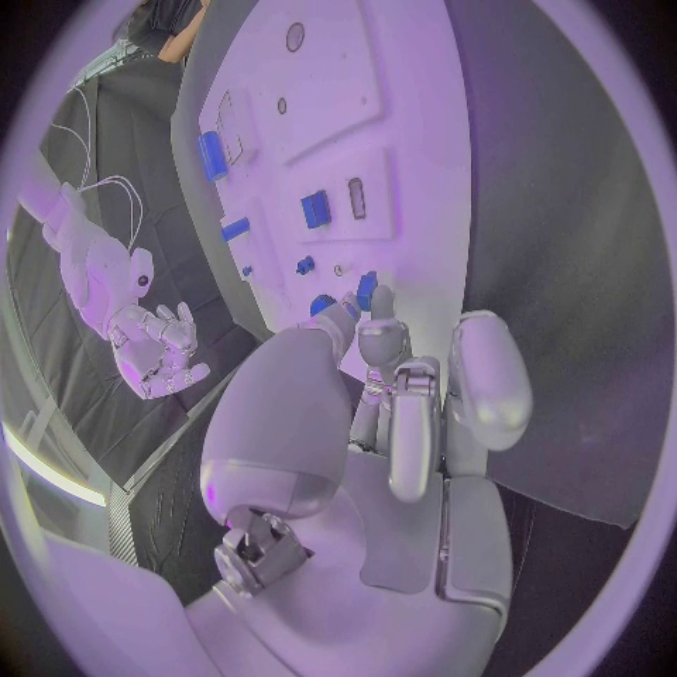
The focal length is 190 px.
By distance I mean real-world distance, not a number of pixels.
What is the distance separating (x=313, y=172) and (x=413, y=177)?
0.279ft

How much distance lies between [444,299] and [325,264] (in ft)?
0.40

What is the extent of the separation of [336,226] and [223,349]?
1.39 metres

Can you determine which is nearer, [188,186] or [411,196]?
[411,196]

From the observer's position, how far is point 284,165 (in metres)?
0.15

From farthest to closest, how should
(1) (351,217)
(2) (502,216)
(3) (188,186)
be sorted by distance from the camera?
(3) (188,186)
(1) (351,217)
(2) (502,216)

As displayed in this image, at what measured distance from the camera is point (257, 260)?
0.27m

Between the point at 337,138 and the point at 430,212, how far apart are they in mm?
81

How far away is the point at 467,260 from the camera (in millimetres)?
104

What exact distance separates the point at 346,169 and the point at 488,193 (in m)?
0.10

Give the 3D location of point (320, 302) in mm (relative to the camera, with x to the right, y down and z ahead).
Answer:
(-24, -34, 215)

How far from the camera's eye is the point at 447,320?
5.23 inches

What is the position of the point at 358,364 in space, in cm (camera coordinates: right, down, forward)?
(2.2, 2.6, 24.2)

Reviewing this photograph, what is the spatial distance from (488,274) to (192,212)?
2.609ft

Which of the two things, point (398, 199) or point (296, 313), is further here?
point (296, 313)

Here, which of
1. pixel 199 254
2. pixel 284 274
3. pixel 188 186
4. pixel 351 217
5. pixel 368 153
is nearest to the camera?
pixel 368 153

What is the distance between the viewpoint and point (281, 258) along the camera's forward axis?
0.24m

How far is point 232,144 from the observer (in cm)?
16.1

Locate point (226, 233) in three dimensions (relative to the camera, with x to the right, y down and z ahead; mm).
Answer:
(-154, -114, 213)

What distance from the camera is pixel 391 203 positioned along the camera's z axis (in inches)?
4.54

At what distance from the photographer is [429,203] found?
0.10m

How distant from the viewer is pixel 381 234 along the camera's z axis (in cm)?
13.0

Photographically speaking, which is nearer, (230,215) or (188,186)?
(230,215)
